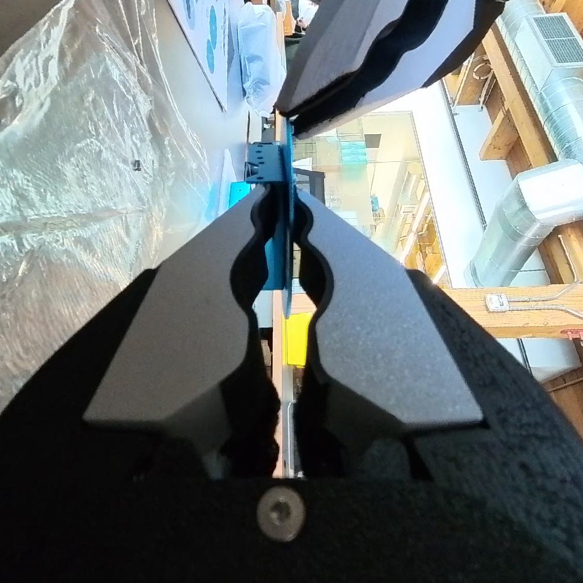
Q1. What distance is the spot at pixel column 523, row 261 from the camera at?
A1. ~135.3 inches

Q2. what is distance between the spot at pixel column 547, row 222 and the spot at pixel column 39, row 267
A2. ~132.2 inches

Q3. Is it the spot at pixel column 236, row 178 or the spot at pixel column 18, row 333 that's closer to the camera?
A3. the spot at pixel column 18, row 333

Q4. Tell me how far into the scene the spot at pixel column 579, row 186 sits, measured from the camera.
A4. ~105.3 inches

Q5. From where the camera is, is the spot at pixel column 39, row 267 the more distant one compared to the spot at pixel column 547, row 222? Yes or no?
A5. no

Q6. Estimate the distance from the camera to the spot at pixel column 420, row 365.
A6. ~3.0 inches

